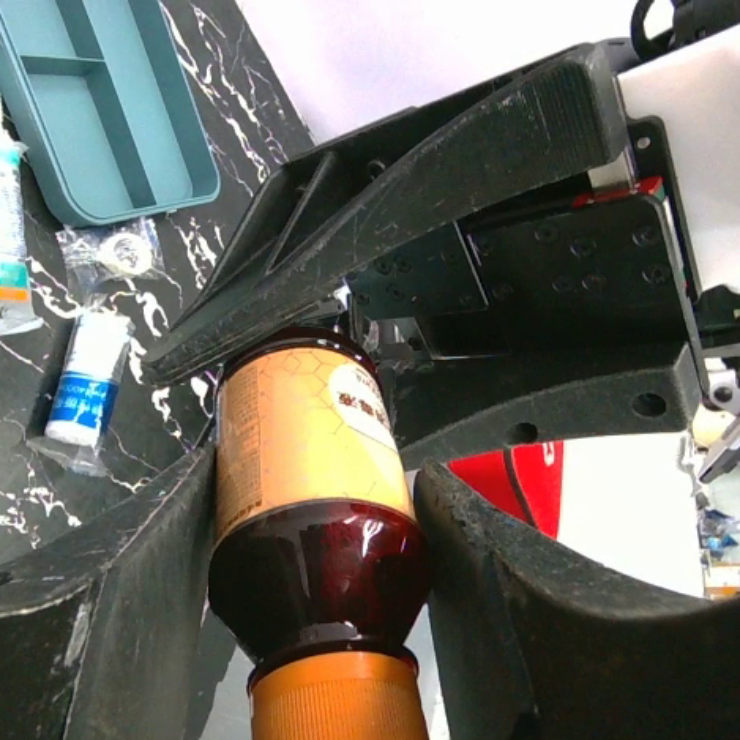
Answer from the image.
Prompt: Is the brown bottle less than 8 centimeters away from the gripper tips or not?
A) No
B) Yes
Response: B) Yes

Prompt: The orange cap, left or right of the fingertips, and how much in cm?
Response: right: 0.5 centimeters

